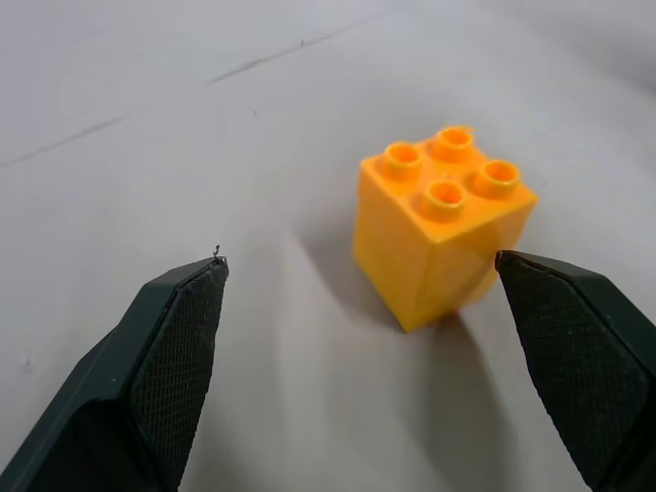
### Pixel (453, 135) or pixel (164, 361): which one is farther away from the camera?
pixel (453, 135)

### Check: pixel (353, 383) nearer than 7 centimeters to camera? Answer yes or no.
no

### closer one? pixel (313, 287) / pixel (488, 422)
pixel (488, 422)

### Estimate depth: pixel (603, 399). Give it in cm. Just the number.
6.3

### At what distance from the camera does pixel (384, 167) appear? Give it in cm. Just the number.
10.5

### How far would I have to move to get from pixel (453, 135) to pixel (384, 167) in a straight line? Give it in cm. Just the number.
2.5

